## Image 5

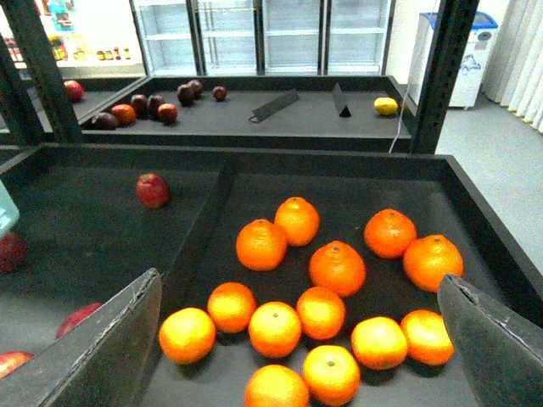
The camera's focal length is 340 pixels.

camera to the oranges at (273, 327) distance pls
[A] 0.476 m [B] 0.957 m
[A] 0.476 m
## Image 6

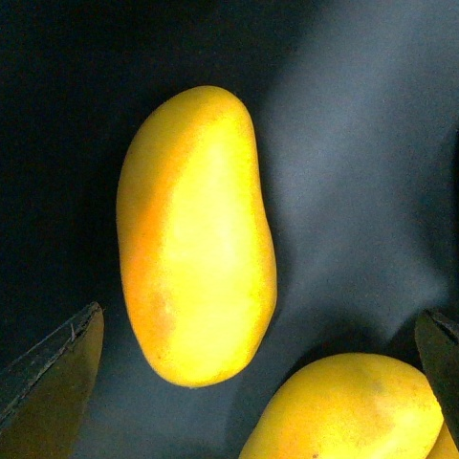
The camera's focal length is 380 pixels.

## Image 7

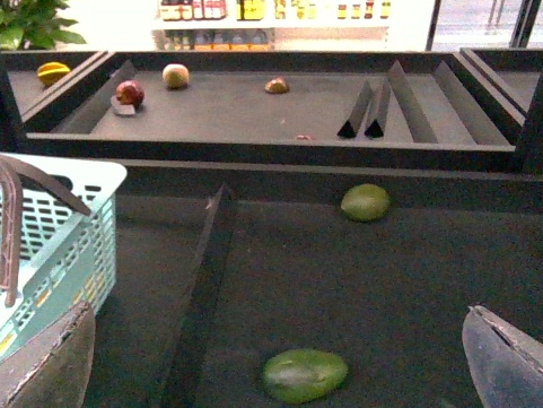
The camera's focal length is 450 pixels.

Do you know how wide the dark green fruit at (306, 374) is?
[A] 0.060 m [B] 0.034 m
[A] 0.060 m
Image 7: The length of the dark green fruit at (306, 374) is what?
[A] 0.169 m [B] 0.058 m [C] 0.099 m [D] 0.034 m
[C] 0.099 m
